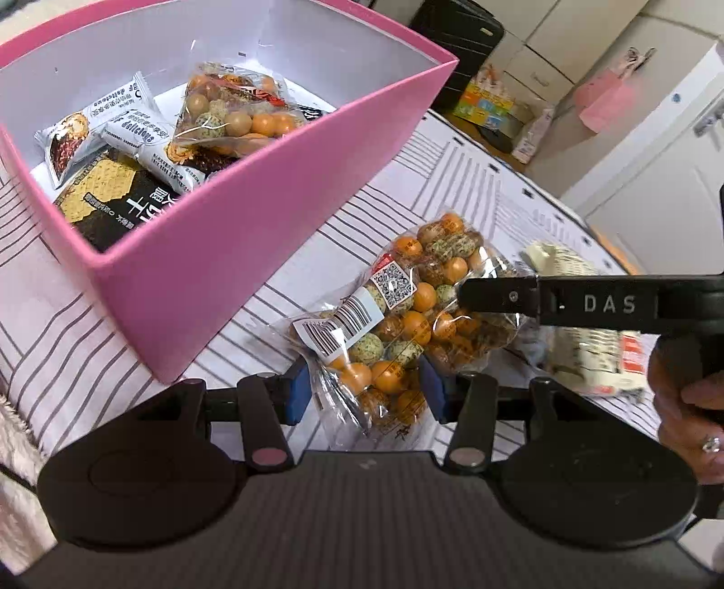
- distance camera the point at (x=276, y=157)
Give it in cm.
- Around 9.0 cm.
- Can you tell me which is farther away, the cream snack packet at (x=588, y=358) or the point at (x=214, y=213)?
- the cream snack packet at (x=588, y=358)
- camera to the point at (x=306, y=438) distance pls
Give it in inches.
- The camera is 5.8 in from the point at (x=306, y=438).
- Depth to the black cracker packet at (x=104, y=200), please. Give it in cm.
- The camera is 13.8 cm from the black cracker packet at (x=104, y=200).
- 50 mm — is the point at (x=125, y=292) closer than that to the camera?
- No
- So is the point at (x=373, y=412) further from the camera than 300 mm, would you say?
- No
